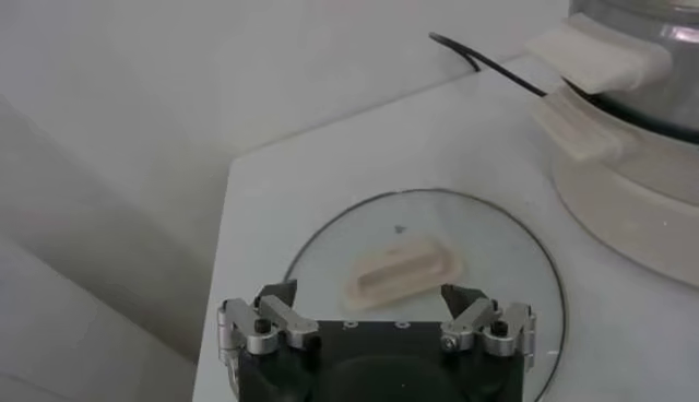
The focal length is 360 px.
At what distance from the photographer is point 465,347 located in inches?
5.78

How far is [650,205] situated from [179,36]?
0.55 meters

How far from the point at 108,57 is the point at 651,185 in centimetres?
61.0

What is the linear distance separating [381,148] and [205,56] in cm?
27.7

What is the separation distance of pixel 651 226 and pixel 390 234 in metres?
0.23

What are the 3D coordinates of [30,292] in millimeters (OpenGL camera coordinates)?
(-450, -120, -503)

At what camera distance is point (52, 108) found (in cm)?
50.5

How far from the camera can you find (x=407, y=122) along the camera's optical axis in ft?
1.79

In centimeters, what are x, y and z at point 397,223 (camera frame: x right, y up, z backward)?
(5.4, -1.9, -41.4)

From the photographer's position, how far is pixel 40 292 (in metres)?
0.52

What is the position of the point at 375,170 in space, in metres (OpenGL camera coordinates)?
(0.035, 0.049, -0.493)

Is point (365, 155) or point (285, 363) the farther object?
point (365, 155)

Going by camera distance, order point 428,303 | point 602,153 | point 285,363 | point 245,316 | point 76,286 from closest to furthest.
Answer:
point 285,363 → point 245,316 → point 602,153 → point 428,303 → point 76,286

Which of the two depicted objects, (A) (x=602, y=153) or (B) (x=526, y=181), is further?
(B) (x=526, y=181)

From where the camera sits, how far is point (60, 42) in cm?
45.5

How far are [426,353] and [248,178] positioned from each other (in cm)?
47.8

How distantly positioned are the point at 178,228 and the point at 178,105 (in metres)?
0.25

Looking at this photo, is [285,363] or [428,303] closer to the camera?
[285,363]

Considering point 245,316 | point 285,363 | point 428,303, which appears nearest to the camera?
point 285,363

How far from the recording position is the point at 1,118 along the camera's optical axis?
1.637ft

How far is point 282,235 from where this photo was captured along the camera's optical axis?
463mm

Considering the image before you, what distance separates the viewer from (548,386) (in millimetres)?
266

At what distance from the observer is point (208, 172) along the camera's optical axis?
615mm
